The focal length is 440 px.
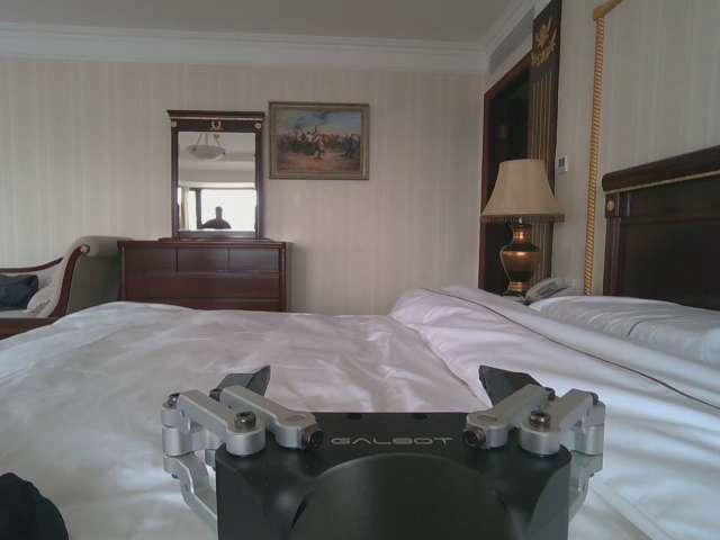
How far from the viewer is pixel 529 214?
220.0 centimetres

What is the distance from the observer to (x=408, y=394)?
746mm

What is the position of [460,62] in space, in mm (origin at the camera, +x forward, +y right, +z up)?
(3526, 853, 1698)

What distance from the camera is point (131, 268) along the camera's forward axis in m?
3.006

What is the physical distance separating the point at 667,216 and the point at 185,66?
336.3 cm

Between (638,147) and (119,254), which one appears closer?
(638,147)

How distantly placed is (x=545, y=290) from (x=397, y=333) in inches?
44.09

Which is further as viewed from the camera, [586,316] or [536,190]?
[536,190]

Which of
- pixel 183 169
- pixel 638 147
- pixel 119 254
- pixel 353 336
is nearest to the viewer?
pixel 353 336

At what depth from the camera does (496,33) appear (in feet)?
10.614

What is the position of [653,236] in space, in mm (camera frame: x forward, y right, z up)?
(1641, 1121, 136)

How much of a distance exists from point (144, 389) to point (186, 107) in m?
3.225

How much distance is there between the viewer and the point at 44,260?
343.1 cm

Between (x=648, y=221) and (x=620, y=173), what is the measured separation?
24.0cm

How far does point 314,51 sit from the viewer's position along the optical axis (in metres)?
3.452

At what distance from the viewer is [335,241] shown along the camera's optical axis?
11.714 ft

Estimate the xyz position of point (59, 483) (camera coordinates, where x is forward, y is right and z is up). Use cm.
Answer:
(47.4, -32.1, -22.9)

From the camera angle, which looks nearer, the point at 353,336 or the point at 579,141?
the point at 353,336

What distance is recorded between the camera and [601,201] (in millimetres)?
2014

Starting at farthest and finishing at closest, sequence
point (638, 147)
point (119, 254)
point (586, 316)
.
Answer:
1. point (119, 254)
2. point (638, 147)
3. point (586, 316)

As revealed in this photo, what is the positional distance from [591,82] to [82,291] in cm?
319.2

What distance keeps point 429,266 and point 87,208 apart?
2.755 meters

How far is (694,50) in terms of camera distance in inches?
59.53
